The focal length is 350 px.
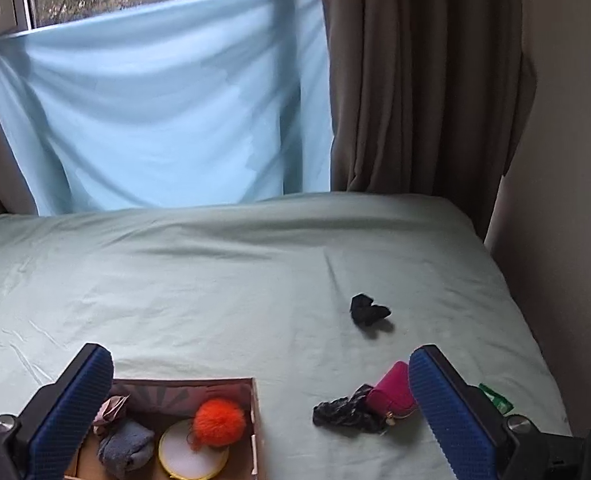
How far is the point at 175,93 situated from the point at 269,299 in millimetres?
700

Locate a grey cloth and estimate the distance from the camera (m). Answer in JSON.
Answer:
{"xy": [124, 448], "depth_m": 0.369}

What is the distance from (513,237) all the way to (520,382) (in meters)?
0.524

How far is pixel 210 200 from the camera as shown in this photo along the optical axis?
119.1 centimetres

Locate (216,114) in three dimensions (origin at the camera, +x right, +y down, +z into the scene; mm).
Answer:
(-235, -386, 1016)

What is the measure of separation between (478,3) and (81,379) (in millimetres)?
1050

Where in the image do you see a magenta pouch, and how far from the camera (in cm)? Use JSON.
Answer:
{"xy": [392, 393], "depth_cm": 45.1}

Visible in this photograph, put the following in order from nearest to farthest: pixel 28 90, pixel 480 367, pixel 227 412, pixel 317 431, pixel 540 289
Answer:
pixel 227 412
pixel 317 431
pixel 480 367
pixel 540 289
pixel 28 90

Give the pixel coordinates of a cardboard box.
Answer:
(254, 436)

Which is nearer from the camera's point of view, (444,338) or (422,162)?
(444,338)

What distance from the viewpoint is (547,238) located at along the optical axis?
73.4cm

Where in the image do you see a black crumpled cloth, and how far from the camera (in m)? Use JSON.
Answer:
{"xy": [344, 413], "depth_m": 0.464}

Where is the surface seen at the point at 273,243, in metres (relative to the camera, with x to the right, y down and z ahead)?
(-0.052, 0.008, 0.814)

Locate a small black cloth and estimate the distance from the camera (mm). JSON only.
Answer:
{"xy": [368, 308], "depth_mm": 623}

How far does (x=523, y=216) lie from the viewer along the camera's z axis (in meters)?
0.835

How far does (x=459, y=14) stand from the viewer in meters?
0.719

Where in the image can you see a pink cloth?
[110, 410]

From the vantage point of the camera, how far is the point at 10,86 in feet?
2.827

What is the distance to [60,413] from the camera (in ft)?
0.225

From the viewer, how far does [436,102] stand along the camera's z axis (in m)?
0.853

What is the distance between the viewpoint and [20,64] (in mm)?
824

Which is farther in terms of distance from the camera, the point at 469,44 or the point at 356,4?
the point at 469,44

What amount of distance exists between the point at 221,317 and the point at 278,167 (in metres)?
0.647
